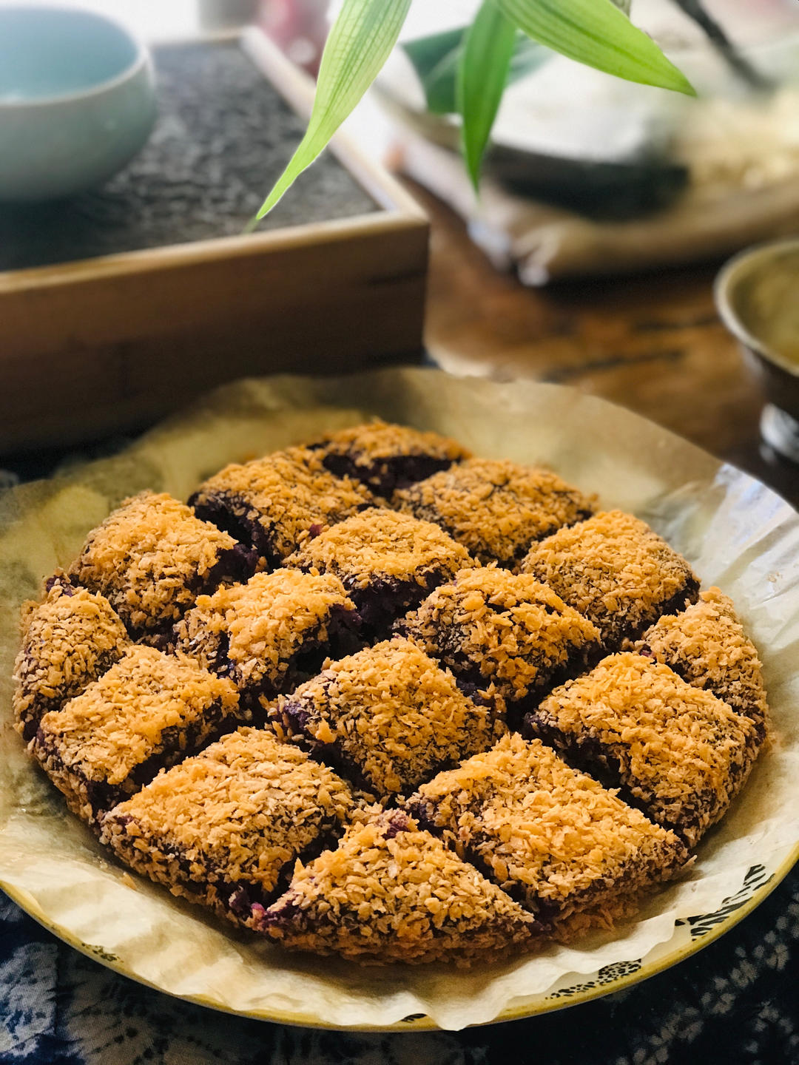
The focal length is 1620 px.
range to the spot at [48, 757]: 0.413 metres.
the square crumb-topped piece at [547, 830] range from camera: 0.395 metres.
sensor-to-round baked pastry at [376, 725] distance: 0.410 metres.
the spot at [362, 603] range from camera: 0.446 metres.
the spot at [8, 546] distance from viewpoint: 0.467 metres.
